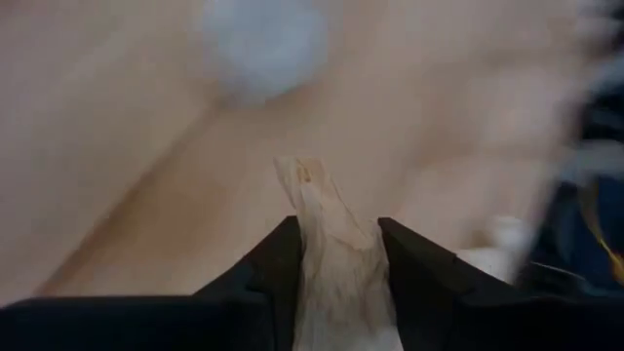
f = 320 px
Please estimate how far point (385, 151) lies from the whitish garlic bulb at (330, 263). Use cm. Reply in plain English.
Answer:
Just about 14.4 cm.
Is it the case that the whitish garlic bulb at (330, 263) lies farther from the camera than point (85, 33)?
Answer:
no
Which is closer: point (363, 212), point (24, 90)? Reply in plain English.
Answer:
Point (24, 90) is nearer the lens.
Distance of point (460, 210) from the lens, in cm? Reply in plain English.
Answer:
Around 28.1 cm.
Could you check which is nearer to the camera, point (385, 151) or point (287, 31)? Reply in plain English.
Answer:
Point (287, 31) is nearer.
